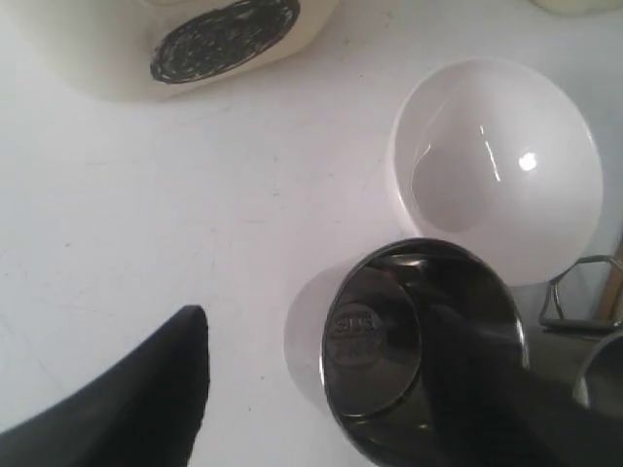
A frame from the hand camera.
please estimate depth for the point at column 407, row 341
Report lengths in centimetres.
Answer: about 24.9 cm
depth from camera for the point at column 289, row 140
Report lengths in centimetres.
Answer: about 26.0 cm
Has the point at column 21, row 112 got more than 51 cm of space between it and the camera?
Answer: no
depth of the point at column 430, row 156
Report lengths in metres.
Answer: about 0.280 m
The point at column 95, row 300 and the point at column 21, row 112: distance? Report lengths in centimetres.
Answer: about 9.7 cm
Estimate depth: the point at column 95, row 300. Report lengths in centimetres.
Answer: about 21.8 cm
